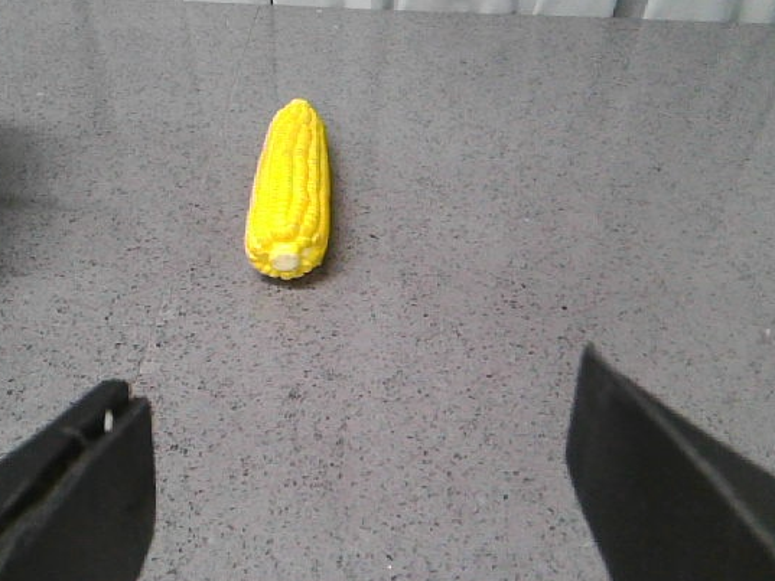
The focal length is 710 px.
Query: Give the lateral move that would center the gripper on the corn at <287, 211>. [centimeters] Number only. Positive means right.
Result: -3.7
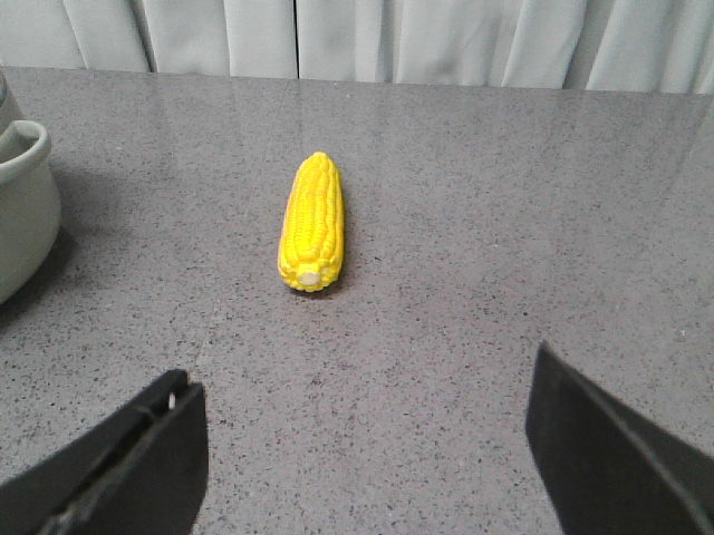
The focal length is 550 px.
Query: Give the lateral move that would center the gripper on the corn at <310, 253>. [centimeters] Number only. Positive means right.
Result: -3.6
